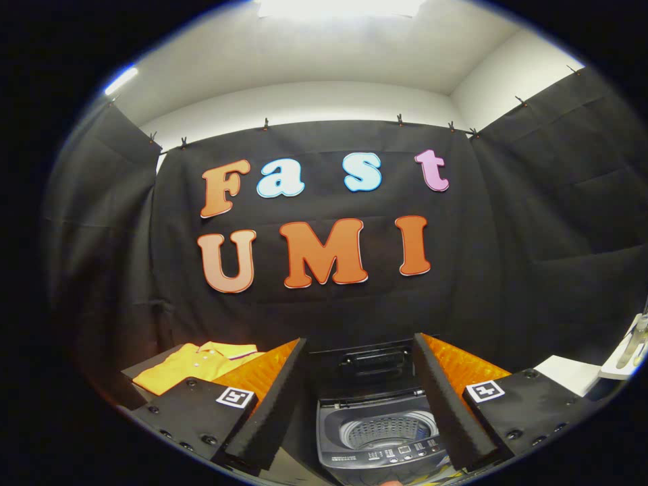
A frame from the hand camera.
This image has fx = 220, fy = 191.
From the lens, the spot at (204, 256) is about 94.3 centimeters away.
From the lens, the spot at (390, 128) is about 106.5 centimeters away.
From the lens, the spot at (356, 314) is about 90.9 centimeters away.
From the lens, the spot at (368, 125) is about 106.5 centimeters away.
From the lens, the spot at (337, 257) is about 93.8 centimeters away.
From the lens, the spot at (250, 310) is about 91.8 centimeters away.
